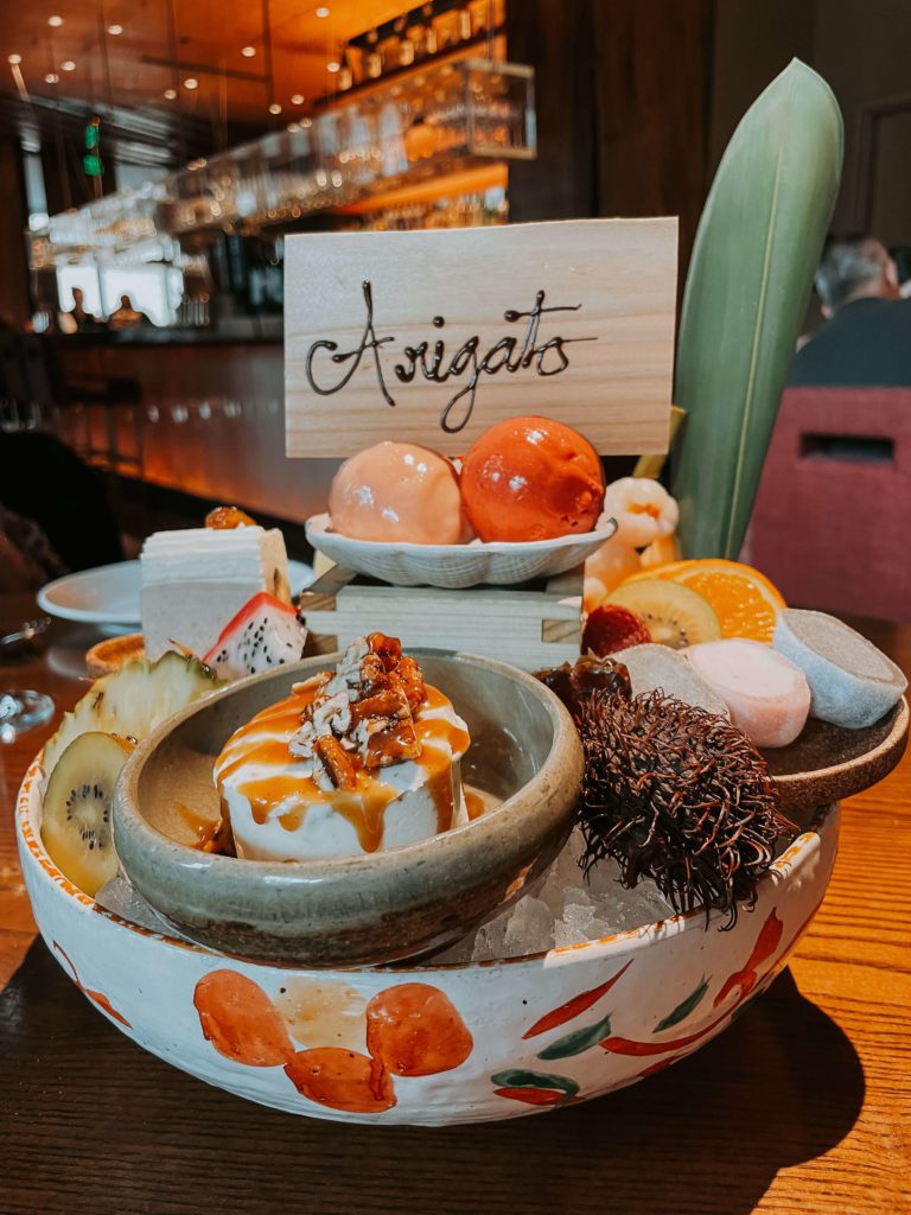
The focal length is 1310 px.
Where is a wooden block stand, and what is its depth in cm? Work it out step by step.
Location: (451, 616)
Opposite edges: (300, 606), (579, 623)
Size in the image = sqrt((579 - 300)^2 + (623 - 606)^2) = 280 px
True size: about 13.3 cm
Distance from the camera = focal length * true size / size in the image = 1310 * 13.3 / 280 = 62.2 cm
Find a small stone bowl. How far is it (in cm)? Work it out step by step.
Location: (364, 883)
Opposite edges: (123, 869), (579, 786)
Size in the image = sqrt((579 - 123)^2 + (869 - 786)^2) = 463 px
True size: about 14.6 cm
Distance from the camera = focal length * true size / size in the image = 1310 * 14.6 / 463 = 41.3 cm
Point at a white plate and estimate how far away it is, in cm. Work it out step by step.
Location: (457, 558)
Opposite edges: (311, 544), (603, 544)
Size in the image = 603 - 311 = 292 px
True size: about 13.6 cm
Distance from the camera = focal length * true size / size in the image = 1310 * 13.6 / 292 = 61.0 cm
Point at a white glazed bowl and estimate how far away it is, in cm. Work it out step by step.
Location: (466, 1004)
Opposite edges: (96, 1004), (776, 973)
Size in the image = sqrt((776 - 96)^2 + (1004 - 973)^2) = 681 px
True size: about 22.4 cm
Distance from the camera = focal length * true size / size in the image = 1310 * 22.4 / 681 = 43.1 cm
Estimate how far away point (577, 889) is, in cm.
49.3
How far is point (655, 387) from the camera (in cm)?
68.7
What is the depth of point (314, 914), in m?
0.395
